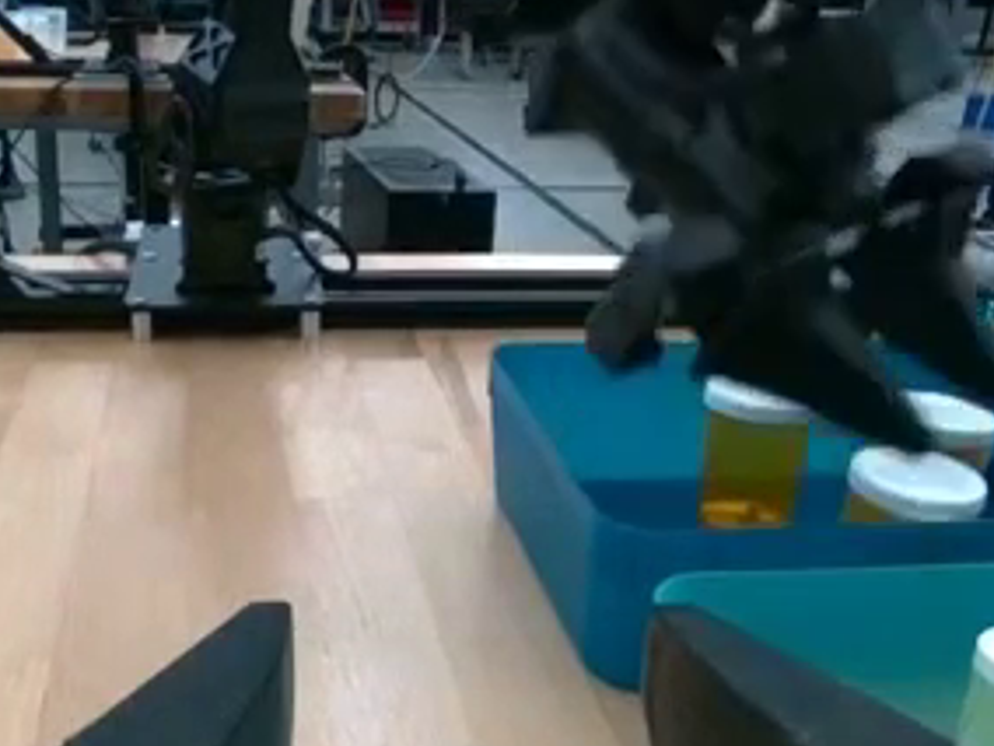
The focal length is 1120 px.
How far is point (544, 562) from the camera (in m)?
0.432
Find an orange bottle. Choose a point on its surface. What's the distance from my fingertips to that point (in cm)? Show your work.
Where the fingertips would meet: at (469, 671), depth: about 10.9 cm
Orange bottle: at (754, 453), depth: about 45.3 cm
Ahead = object depth - fingertip depth = 45.3 - 10.9 = 34.4 cm
Right of the fingertips: about 14.9 cm
Down from the fingertips: about -3.0 cm
Straight-line distance = sqrt(ahead^2 + right^2 + down^2) = sqrt(34.4^2 + 14.9^2 + (-3.0)^2) = 37.6 cm
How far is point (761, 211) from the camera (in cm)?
37.5
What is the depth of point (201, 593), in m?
0.425
